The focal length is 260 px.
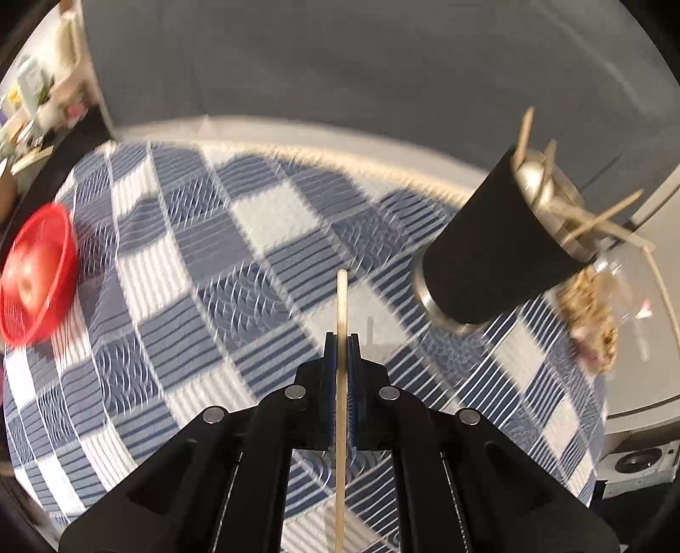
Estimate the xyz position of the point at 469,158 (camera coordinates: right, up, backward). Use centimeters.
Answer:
(21.3, 19.4, -36.2)

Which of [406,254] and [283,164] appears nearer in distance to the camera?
[406,254]

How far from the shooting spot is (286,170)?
31.5cm

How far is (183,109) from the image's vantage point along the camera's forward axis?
30.7 cm

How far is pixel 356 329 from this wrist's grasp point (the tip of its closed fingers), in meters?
0.12

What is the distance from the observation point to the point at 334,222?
29.1cm

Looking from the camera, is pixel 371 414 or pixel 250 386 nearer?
pixel 371 414

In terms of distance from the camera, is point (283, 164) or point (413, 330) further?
point (283, 164)

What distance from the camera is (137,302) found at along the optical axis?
21.0cm

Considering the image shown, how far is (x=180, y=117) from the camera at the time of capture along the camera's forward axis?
0.32 metres

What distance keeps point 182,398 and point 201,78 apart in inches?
16.22

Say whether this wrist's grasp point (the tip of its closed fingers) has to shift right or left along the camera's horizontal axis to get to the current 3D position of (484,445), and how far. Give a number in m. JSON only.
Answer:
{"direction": "right", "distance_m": 0.038}

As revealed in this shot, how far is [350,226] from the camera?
292mm

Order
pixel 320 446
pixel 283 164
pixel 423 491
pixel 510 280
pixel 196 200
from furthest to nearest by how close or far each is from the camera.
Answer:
pixel 283 164
pixel 196 200
pixel 510 280
pixel 320 446
pixel 423 491

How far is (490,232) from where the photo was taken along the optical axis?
0.526ft

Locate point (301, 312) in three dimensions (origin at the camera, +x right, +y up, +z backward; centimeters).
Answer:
(-3.5, -3.4, -24.1)

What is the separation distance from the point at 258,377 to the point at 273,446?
0.17 meters

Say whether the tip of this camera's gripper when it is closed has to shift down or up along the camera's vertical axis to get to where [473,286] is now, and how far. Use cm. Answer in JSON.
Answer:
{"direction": "up", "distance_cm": 2.6}

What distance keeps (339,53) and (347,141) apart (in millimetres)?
144

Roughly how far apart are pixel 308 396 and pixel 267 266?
0.19 m

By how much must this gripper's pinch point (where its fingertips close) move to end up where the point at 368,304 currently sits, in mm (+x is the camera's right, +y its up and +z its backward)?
(28, 8, -126)

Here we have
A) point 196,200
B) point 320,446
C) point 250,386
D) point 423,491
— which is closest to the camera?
point 423,491

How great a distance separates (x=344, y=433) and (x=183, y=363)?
0.553ft

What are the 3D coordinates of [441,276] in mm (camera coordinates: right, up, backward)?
(92, 0, -225)

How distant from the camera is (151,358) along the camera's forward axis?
0.19 m

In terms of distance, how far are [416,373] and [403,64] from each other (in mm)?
361

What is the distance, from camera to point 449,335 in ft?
0.84
